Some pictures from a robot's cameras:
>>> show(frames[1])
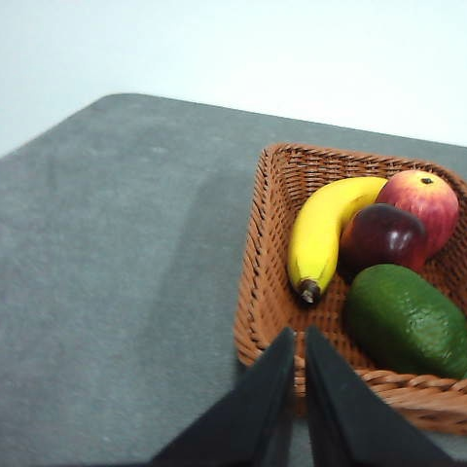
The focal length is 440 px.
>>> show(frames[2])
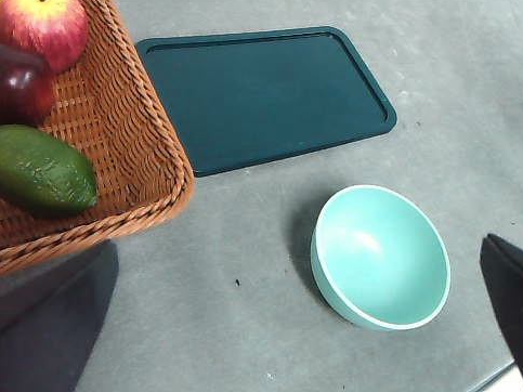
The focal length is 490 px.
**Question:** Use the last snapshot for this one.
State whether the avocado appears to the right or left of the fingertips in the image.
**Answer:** left

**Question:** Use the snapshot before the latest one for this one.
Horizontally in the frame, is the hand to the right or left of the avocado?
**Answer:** left

